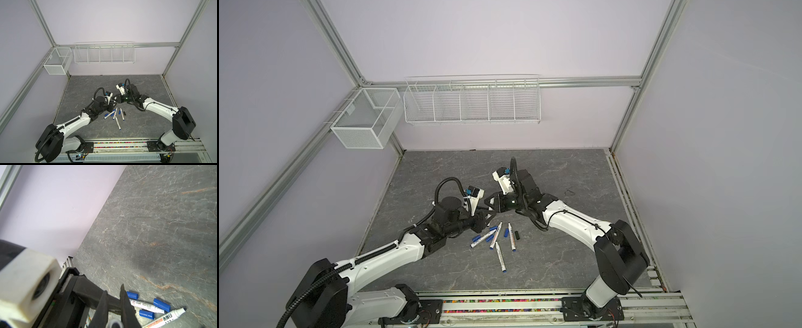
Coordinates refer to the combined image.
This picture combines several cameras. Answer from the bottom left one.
(1) How far back from the lens is the matching cap near column 161, row 305? Answer in a sentence.
Solution: Along the camera's viewing axis, the matching cap near column 161, row 305 is 20.5cm out.
(2) Give the depth of pixel column 59, row 234 relative to the camera. Answer in a sentence.
Solution: The range from the camera to pixel column 59, row 234 is 57.3cm.
(3) What's the z-distance of pixel column 106, row 305 from the camera? Answer in a sentence.
Solution: Along the camera's viewing axis, pixel column 106, row 305 is 7.2cm out.
(4) Could you estimate how far pixel column 68, row 227 is from the camera? Answer in a sentence.
Solution: Looking through the camera, pixel column 68, row 227 is about 57.5cm away.
(5) Estimate how far the matching cap near column 161, row 305 lies from pixel column 68, row 227 in the physical scene. Answer in a sentence.
Solution: Going straight from pixel column 68, row 227 to the matching cap near column 161, row 305 covers 57.1cm.
(6) Depth-wise, pixel column 117, row 271 or pixel column 210, row 262: which comes first? Answer in a sentence.
Solution: Between pixel column 210, row 262 and pixel column 117, row 271, the nearer to the camera turns out to be pixel column 210, row 262.
(7) Give the depth of pixel column 101, row 260 relative to the camera. Answer in a sentence.
Solution: Along the camera's viewing axis, pixel column 101, row 260 is 41.6cm out.
